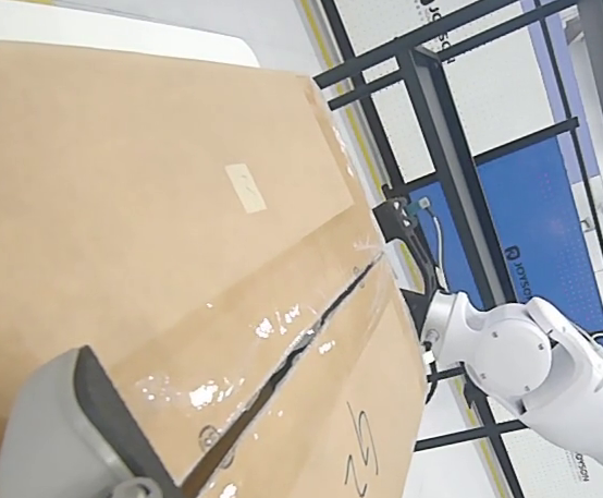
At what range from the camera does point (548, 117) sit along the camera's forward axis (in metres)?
2.764

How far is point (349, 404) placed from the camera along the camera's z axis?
243 millimetres

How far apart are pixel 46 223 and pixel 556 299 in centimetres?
322.9

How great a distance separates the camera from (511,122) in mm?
2851

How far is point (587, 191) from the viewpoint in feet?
9.057

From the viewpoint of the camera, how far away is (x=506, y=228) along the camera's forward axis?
2.976 metres

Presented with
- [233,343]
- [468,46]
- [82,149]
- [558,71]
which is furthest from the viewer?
[558,71]

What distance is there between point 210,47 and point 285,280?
47.3 cm

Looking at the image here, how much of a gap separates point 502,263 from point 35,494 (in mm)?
1297

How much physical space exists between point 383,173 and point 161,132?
3.171 metres

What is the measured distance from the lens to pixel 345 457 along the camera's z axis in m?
0.220

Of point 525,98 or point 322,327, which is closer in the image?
point 322,327

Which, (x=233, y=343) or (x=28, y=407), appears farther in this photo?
(x=233, y=343)

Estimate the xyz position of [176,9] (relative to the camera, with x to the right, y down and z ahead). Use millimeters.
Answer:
(-380, -749, 1940)

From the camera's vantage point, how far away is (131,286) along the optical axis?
0.500 feet

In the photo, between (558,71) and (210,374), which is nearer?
(210,374)

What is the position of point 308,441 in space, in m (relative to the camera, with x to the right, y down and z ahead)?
(0.001, 0.074, 0.198)

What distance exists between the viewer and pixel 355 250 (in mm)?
334

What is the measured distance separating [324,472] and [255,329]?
6.3cm

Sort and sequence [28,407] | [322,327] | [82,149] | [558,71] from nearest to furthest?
[28,407] < [82,149] < [322,327] < [558,71]

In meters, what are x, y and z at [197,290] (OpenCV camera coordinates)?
(-0.032, 0.014, 0.178)

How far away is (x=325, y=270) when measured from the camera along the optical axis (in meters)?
0.277

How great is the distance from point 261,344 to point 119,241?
0.065 metres
